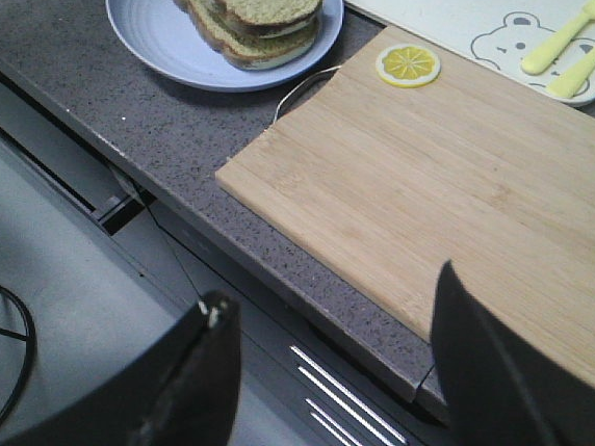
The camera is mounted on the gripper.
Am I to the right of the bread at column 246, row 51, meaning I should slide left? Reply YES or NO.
YES
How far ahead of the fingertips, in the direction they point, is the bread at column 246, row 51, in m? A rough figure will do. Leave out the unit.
0.39
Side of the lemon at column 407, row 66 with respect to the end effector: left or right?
right
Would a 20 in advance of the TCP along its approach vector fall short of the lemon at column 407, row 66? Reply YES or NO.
NO
